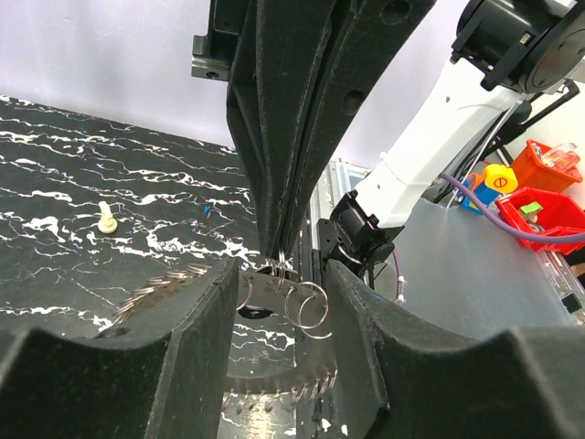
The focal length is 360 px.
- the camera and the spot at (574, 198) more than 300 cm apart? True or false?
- false
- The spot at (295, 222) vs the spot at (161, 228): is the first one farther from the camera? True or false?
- false
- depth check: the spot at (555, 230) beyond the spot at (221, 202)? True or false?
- true
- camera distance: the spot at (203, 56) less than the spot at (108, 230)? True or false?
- true
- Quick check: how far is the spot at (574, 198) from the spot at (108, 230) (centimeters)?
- Approximately 263.2 cm.
